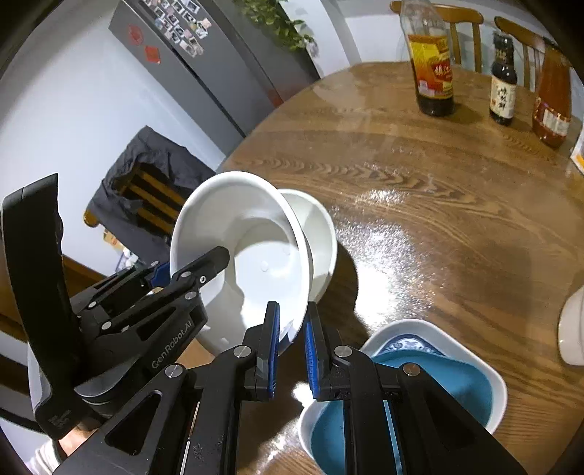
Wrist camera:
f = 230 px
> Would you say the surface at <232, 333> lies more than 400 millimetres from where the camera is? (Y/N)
N
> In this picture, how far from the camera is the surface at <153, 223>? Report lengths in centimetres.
76.5
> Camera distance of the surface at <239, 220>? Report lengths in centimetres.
15.7
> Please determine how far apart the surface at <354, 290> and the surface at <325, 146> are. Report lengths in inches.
8.6
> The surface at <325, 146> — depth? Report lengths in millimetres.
306
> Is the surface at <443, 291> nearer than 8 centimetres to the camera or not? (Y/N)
N
